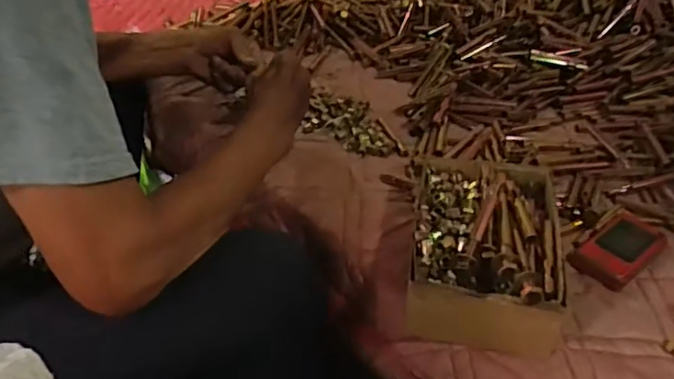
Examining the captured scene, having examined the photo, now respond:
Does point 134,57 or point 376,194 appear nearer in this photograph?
point 376,194

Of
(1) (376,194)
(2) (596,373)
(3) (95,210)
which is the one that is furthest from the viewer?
(1) (376,194)

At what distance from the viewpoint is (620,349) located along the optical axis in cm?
52.9

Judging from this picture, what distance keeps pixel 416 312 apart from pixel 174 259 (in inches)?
8.31

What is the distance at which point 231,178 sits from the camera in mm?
546

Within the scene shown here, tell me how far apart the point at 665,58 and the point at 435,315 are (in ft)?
2.00

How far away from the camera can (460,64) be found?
2.915 feet

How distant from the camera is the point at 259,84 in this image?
0.66 meters

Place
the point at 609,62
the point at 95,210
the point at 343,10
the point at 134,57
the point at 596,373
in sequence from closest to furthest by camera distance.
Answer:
1. the point at 95,210
2. the point at 596,373
3. the point at 134,57
4. the point at 609,62
5. the point at 343,10

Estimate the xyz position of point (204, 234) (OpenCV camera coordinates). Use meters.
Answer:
(-0.118, 0.039, 0.529)

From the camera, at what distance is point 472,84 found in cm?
85.9

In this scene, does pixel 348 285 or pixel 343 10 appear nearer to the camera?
pixel 348 285

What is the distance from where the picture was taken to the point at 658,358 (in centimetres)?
52.4

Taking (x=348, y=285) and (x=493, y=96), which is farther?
(x=493, y=96)

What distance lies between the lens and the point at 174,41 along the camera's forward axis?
0.80m

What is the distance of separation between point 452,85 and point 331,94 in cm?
17.3

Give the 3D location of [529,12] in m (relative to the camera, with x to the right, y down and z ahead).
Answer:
(0.297, -0.273, 0.922)

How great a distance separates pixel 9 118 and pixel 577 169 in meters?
0.61

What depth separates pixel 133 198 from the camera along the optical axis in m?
0.47

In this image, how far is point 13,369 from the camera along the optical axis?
0.35 m

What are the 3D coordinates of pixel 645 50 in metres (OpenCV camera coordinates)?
(0.457, -0.206, 0.883)

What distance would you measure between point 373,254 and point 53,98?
33.6cm

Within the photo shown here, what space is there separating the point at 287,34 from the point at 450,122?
338 millimetres
